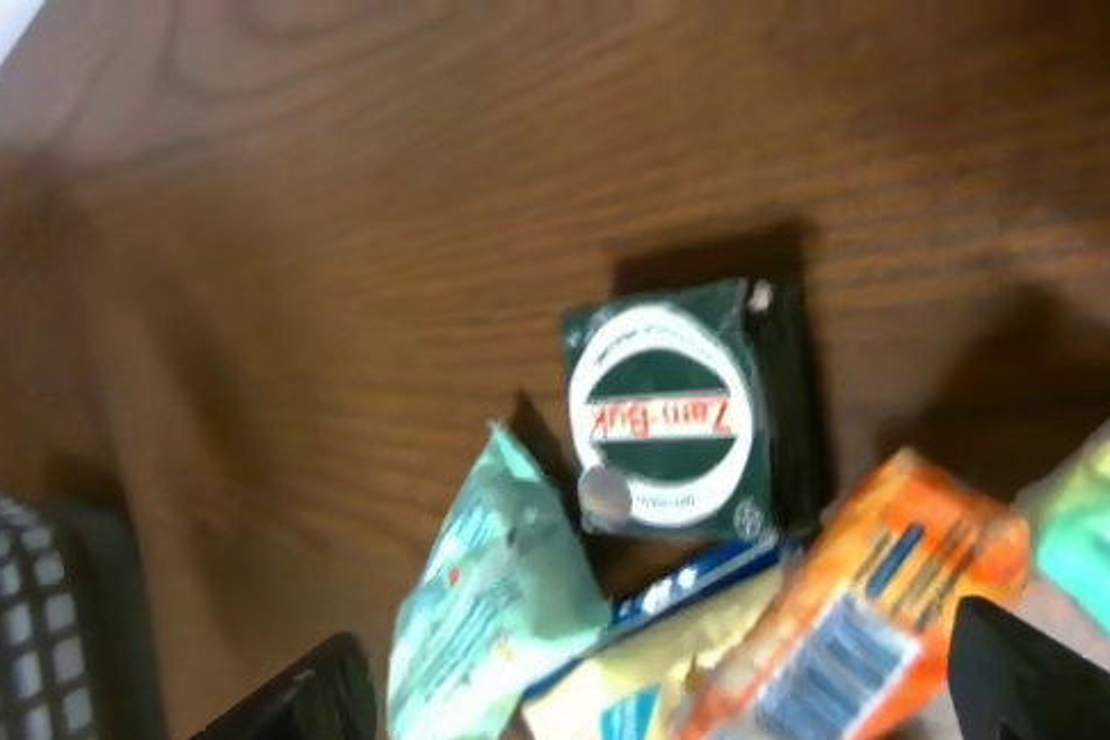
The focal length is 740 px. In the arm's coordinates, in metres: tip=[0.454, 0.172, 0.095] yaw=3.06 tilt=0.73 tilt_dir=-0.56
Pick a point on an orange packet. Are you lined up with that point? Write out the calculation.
Orange packet: pixel (834, 670)
Going straight down, the gripper lands at: (804, 580)
Offset right in the image ≈ 0.007 m
Offset up in the image ≈ -0.014 m
Image right, in the arm's axes = (cos(yaw), sin(yaw)) = (cos(3.06), sin(3.06)) = (-0.997, 0.082)
Image up, in the arm's axes = (-sin(yaw), cos(yaw)) = (-0.082, -0.997)
Move = offset right * image right + offset up * image up = 0.007 * (-0.997, 0.082) + (-0.014) * (-0.082, -0.997) = (-0.006, 0.015) m
Target = tip + move = (0.454, 0.172) + (-0.006, 0.015) = (0.448, 0.187) m
Distance to move = sqrt((-0.006)^2 + 0.015^2) = 0.016 m
Lined up (within 0.02 m)? 0.016 < 0.02, so yes
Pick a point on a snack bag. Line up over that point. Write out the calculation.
Snack bag: pixel (594, 711)
Going straight down, the gripper lands at: (804, 580)
Offset right in the image ≈ -0.071 m
Offset up in the image ≈ -0.060 m
Image right, in the arm's axes = (cos(yaw), sin(yaw)) = (cos(3.06), sin(3.06)) = (-0.997, 0.082)
Image up, in the arm's axes = (-sin(yaw), cos(yaw)) = (-0.082, -0.997)
Move = offset right * image right + offset up * image up = -0.071 * (-0.997, 0.082) + (-0.060) * (-0.082, -0.997) = (0.076, 0.054) m
Target = tip + move = (0.454, 0.172) + (0.076, 0.054) = (0.530, 0.226) m
Distance to move = sqrt(0.076^2 + 0.054^2) = 0.093 m
Lined up already (within 0.02 m)? 0.093 >= 0.02, so no
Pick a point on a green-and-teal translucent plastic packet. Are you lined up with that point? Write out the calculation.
Green-and-teal translucent plastic packet: pixel (503, 613)
Going straight down, the gripper lands at: (804, 580)
Offset right in the image ≈ -0.103 m
Offset up in the image ≈ -0.039 m
Image right, in the arm's axes = (cos(yaw), sin(yaw)) = (cos(3.06), sin(3.06)) = (-0.997, 0.082)
Image up, in the arm's axes = (-sin(yaw), cos(yaw)) = (-0.082, -0.997)
Move = offset right * image right + offset up * image up = -0.103 * (-0.997, 0.082) + (-0.039) * (-0.082, -0.997) = (0.106, 0.030) m
Target = tip + move = (0.454, 0.172) + (0.106, 0.030) = (0.560, 0.202) m
Distance to move = sqrt(0.106^2 + 0.030^2) = 0.110 m
Lined up (within 0.02 m)? 0.110 >= 0.02, so no
